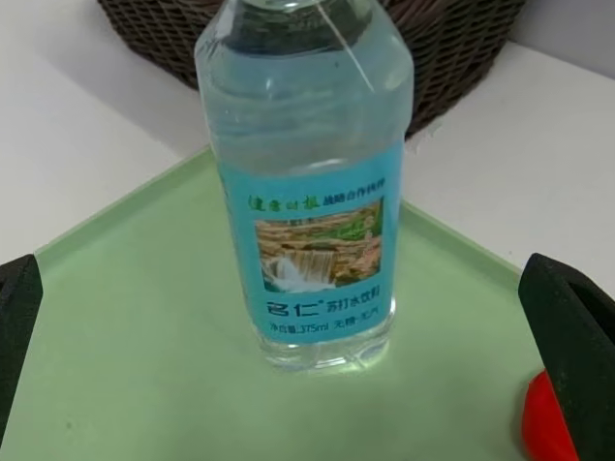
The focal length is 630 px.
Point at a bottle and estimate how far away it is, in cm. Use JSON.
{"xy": [302, 57], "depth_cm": 15.8}
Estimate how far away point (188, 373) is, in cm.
27.1
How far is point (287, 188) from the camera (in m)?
0.179
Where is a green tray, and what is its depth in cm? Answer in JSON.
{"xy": [186, 456], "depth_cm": 24.6}
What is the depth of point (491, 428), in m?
0.235
